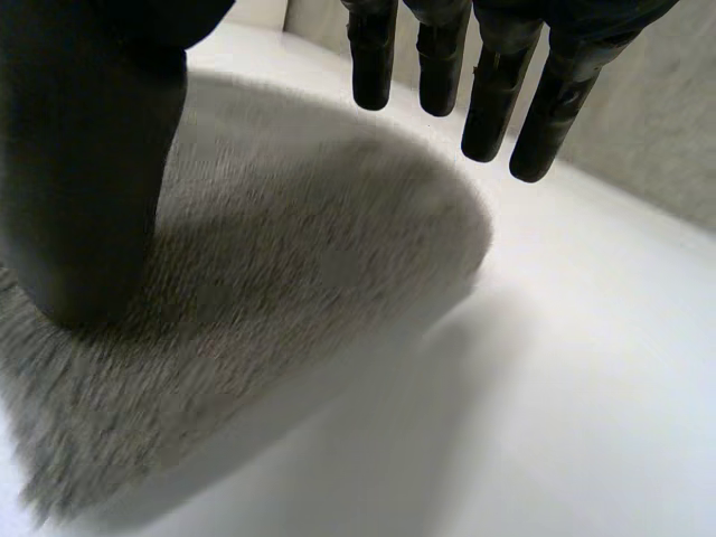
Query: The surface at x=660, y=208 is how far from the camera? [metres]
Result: About 0.557 meters from the camera.
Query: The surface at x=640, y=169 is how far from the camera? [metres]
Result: About 0.562 meters from the camera.
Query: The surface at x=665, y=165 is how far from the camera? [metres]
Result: About 0.544 meters from the camera.
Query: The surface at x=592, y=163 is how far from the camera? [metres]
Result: About 0.596 meters from the camera.
